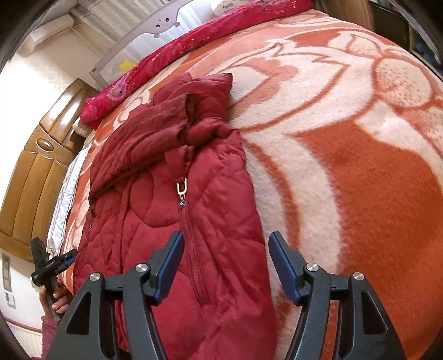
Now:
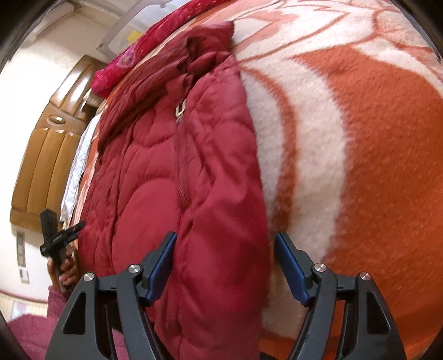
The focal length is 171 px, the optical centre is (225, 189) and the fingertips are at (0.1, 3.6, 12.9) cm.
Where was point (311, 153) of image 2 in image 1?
[310, 258]
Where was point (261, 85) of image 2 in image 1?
[265, 170]
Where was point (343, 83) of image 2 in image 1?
[345, 178]
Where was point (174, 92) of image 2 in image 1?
[174, 167]
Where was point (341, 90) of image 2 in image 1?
[343, 188]
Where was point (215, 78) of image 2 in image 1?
[222, 166]
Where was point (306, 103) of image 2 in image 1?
[310, 202]
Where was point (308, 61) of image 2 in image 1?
[312, 144]
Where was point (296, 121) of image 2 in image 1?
[300, 223]
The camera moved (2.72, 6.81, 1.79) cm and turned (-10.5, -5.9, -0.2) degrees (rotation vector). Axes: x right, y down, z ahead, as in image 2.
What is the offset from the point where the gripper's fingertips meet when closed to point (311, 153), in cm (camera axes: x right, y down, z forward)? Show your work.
In image 1: (310, 258)
Lens distortion: too large to triangulate
Depth ~ 12.0 cm
Right of the camera ~ 6.7 cm
Down from the camera ~ -2.9 cm
Offset = (right, down, depth) - fingertips = (6.7, -2.9, 12.0) - (0.1, 3.6, 12.9) = (6.6, -6.5, -0.9) cm
If I closed now, would that point be between the fingertips? no
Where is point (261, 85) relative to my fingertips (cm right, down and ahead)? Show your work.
In image 1: (265, 170)
Lens distortion: too large to triangulate
Depth ~ 17.8 cm
Right of the camera ~ 4.4 cm
Down from the camera ~ -12.7 cm
Offset = (right, down, depth) - fingertips = (4.4, -12.7, 17.8) - (0.1, 3.6, 12.9) = (4.3, -16.3, 4.9) cm
If I closed now, would that point be between the fingertips? no
